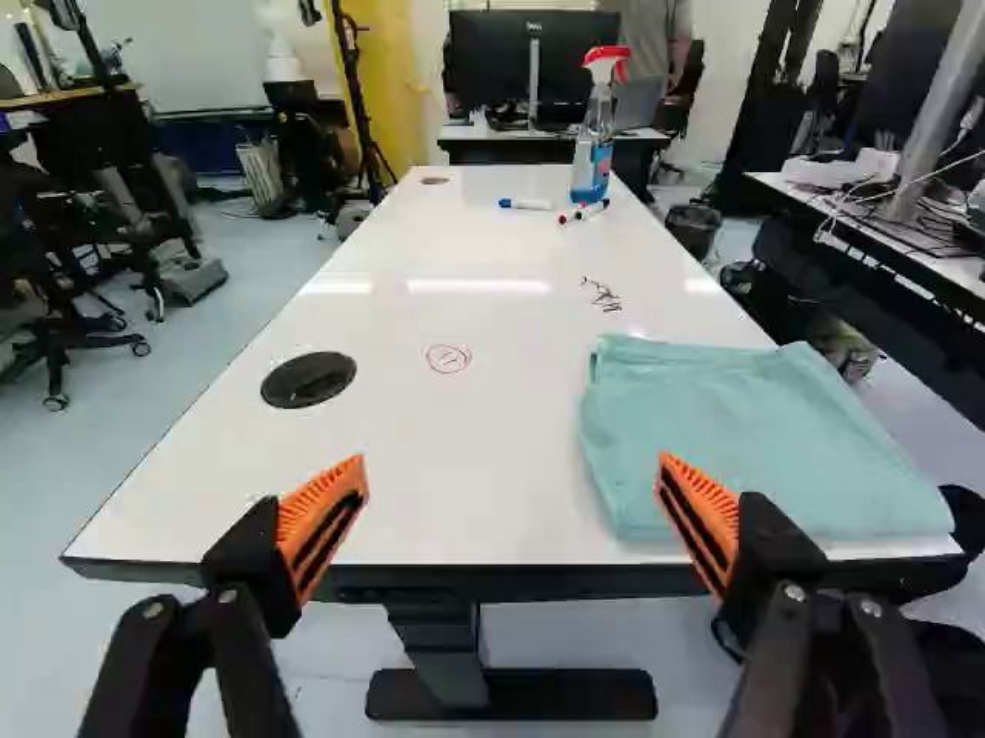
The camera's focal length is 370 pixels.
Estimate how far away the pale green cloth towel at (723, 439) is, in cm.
28.5
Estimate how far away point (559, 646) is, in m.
0.83
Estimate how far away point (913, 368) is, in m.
0.65
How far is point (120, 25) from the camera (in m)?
3.26
